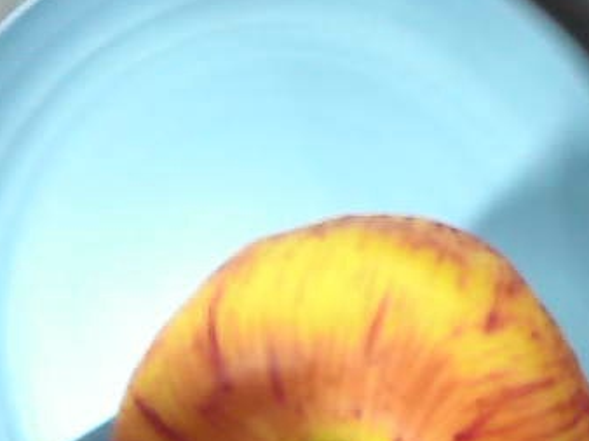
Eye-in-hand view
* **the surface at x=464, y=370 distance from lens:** 8.8 centimeters.
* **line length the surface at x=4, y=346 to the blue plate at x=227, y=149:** 8.1 centimeters.
